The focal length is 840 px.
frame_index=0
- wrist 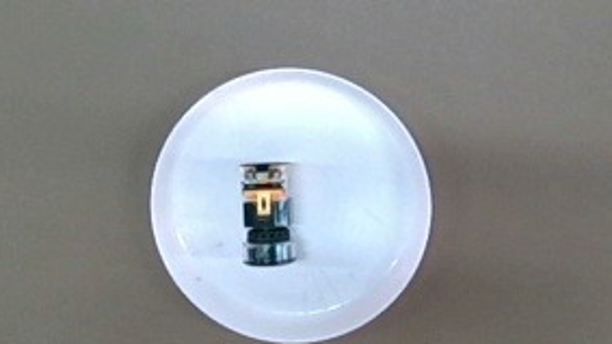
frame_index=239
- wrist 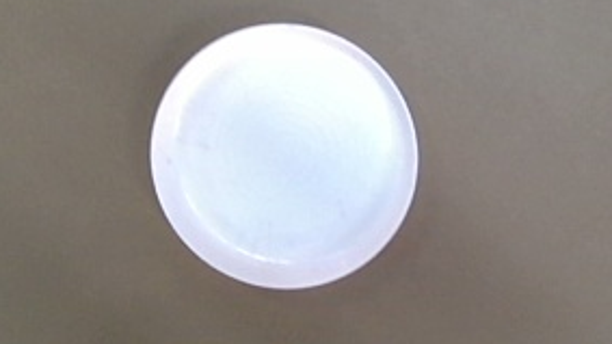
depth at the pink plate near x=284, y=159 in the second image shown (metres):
0.593
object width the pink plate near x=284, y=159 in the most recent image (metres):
0.187
